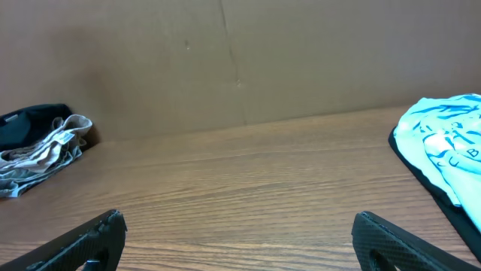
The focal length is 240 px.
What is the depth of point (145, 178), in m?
0.508
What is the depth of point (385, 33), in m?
0.499
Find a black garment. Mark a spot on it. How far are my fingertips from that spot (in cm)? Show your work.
Where the fingertips would meet: at (237, 224), depth: about 9.5 cm
Black garment: at (27, 128), depth: about 60.4 cm
Forward = object depth - fingertip depth = 60.4 - 9.5 = 50.9 cm
Right of the fingertips: about -52.8 cm
Down from the fingertips: about -5.0 cm
Total distance = sqrt(forward^2 + right^2 + down^2) = sqrt(50.9^2 + (-52.8)^2 + (-5.0)^2) = 73.5 cm
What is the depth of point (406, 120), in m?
0.463
